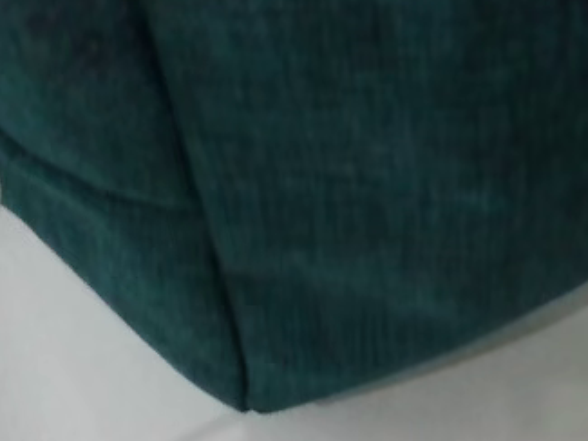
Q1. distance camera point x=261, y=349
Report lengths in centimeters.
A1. 16.9 centimeters

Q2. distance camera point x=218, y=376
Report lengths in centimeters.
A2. 17.7 centimeters

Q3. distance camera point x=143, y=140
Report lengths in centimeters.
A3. 12.5 centimeters

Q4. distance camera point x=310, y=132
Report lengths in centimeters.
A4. 12.0 centimeters

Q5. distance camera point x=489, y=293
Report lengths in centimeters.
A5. 15.5 centimeters

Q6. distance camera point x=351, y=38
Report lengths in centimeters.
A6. 10.6 centimeters

